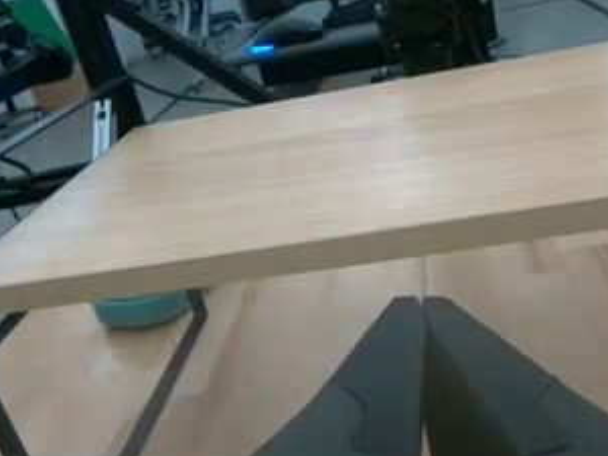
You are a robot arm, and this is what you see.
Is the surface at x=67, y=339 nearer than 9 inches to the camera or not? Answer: nope
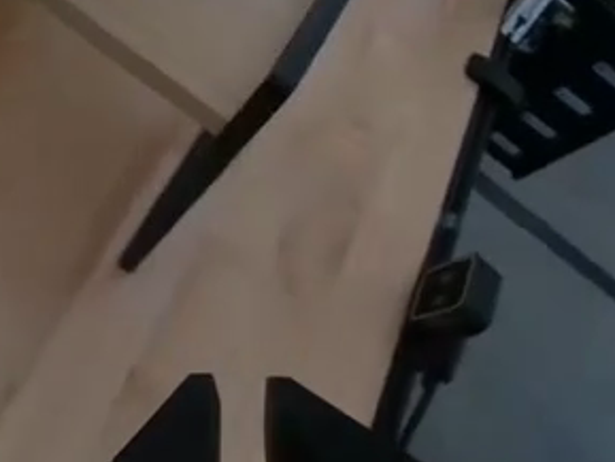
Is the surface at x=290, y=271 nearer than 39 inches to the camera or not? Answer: yep
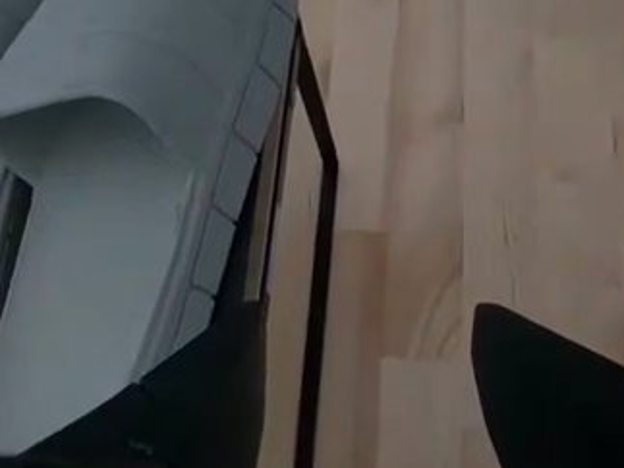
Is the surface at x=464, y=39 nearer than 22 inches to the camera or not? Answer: yep
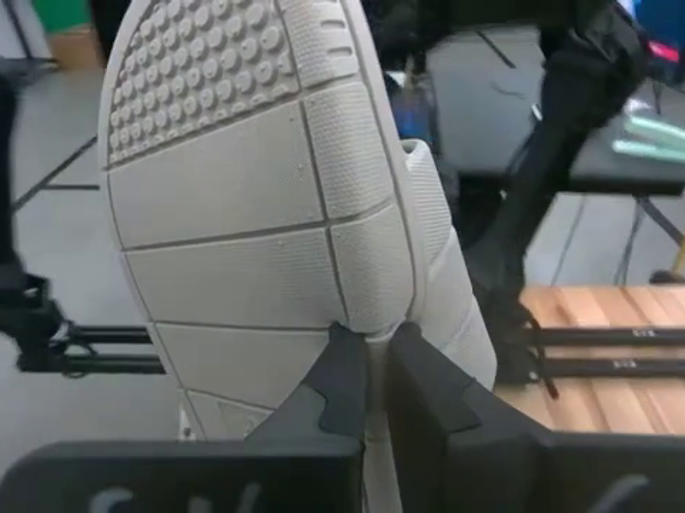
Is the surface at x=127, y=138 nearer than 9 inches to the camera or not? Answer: yep
